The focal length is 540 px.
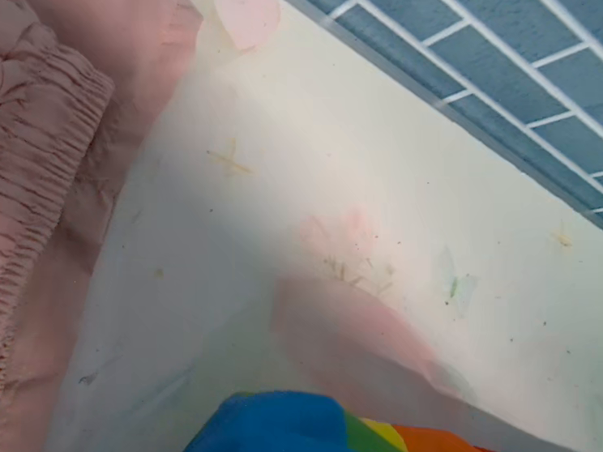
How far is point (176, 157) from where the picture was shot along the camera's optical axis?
0.934 ft

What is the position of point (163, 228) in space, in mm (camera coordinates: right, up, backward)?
(-74, -2, -274)

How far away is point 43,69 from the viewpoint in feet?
0.607

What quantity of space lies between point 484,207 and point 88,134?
1.123 ft

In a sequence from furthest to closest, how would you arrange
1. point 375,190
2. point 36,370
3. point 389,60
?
1. point 389,60
2. point 375,190
3. point 36,370

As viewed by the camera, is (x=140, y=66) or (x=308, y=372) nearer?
(x=140, y=66)

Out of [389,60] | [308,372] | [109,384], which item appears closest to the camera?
[109,384]

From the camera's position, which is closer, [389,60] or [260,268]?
[260,268]

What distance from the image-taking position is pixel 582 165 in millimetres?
524

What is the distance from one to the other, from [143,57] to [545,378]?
0.390 metres

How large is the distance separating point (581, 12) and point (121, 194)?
0.990 feet

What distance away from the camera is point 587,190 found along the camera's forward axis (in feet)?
1.831

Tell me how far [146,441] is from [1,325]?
0.373 ft

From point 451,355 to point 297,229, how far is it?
0.150 meters

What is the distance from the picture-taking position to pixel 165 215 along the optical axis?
27.6cm

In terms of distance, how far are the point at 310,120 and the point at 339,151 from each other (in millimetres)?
29

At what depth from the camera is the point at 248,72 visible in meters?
0.326

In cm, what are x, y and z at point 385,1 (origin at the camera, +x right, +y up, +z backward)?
(5.3, 14.3, -38.6)

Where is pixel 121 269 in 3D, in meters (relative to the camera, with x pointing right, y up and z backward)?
(-0.090, -0.020, -0.256)

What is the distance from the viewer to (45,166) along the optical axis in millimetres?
182

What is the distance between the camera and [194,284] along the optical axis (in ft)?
0.923

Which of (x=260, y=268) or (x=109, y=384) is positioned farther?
(x=260, y=268)

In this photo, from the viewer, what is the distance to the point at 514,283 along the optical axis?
1.539ft
